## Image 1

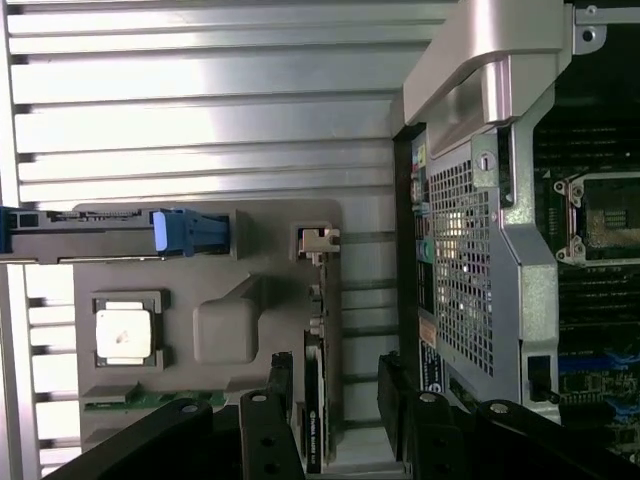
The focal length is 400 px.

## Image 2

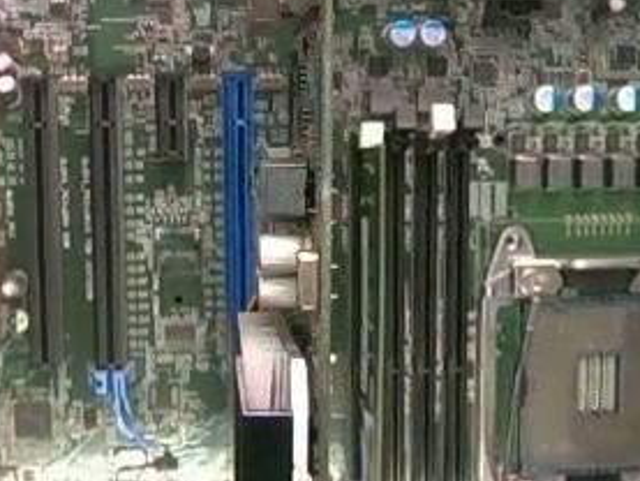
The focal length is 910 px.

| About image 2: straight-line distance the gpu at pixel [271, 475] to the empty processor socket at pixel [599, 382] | 20.2 centimetres |
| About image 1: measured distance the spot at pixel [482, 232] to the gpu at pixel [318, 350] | 12.4 centimetres |
